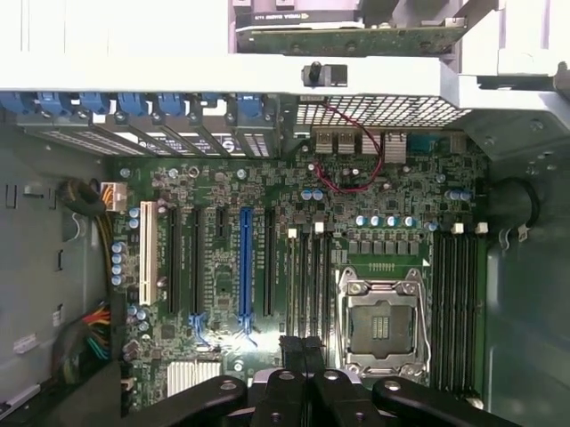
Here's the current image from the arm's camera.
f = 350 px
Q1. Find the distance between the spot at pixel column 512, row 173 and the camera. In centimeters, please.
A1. 26.6 centimeters.

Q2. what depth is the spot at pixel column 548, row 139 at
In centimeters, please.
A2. 19.1 centimeters.

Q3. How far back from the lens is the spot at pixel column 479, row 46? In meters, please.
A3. 0.316 meters.

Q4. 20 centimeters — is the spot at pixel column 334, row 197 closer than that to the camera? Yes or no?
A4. No.

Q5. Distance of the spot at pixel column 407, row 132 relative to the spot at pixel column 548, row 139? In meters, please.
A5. 0.100 meters.

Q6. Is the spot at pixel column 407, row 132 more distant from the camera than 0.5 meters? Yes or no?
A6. No.

